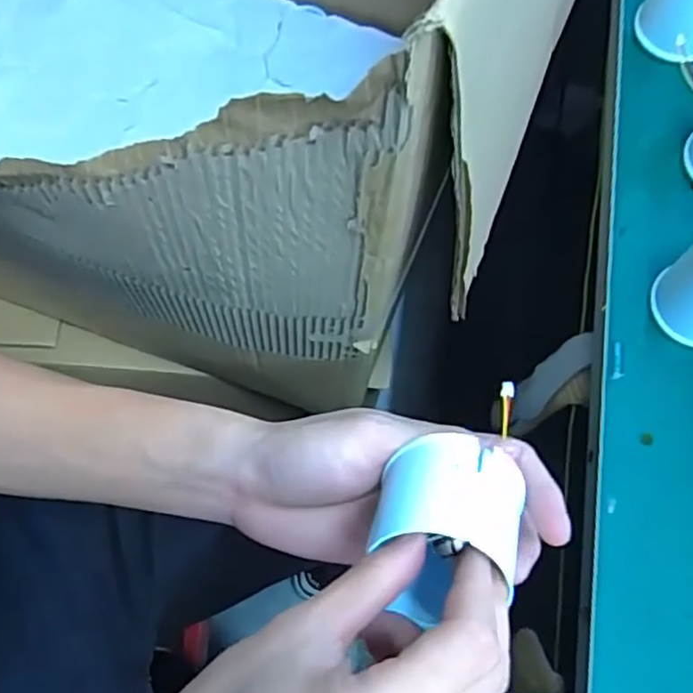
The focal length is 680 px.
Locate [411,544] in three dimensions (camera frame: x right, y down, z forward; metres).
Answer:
(0.021, 0.067, 0.218)

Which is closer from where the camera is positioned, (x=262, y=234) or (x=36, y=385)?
(x=36, y=385)

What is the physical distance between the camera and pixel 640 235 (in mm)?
439

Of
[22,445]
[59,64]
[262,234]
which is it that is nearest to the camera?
[22,445]

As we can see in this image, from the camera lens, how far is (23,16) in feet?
2.528

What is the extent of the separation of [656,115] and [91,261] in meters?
0.389

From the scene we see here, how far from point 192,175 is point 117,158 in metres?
0.041

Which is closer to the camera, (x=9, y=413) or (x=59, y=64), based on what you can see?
(x=9, y=413)

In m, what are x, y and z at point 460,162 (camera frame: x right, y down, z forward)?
(0.050, -0.078, 0.328)

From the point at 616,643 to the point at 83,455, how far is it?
289 mm

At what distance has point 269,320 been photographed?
0.495m

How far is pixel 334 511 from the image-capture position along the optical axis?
29.3cm

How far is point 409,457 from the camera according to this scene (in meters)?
0.257

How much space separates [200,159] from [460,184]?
12.8 cm

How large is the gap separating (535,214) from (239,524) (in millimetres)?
797

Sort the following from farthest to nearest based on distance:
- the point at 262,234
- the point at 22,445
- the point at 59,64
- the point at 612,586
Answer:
the point at 59,64 > the point at 262,234 > the point at 612,586 > the point at 22,445

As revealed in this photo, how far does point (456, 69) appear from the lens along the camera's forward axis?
0.289 meters

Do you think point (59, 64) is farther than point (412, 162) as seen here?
Yes

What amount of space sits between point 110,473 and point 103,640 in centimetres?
16.1

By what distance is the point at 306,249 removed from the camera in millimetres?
413

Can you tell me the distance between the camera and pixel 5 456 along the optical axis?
12.71 inches

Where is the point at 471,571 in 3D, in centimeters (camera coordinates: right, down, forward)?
(3.9, 7.2, 20.6)

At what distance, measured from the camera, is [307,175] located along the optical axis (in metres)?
0.360
